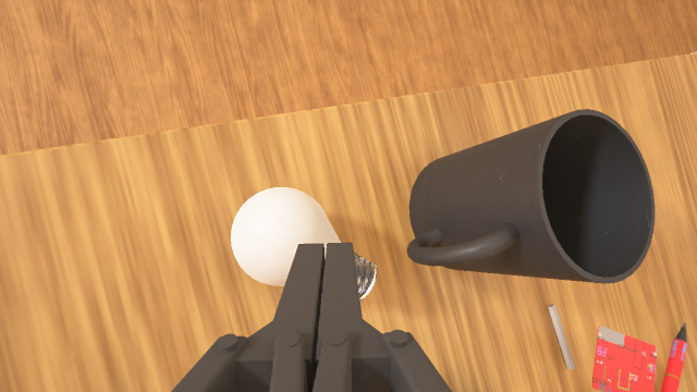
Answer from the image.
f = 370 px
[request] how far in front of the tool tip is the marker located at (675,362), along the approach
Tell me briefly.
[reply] Around 149 mm to go.
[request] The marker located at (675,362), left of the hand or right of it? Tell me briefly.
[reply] From what I can see, right.
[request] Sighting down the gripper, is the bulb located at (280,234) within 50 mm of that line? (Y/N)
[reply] Y.
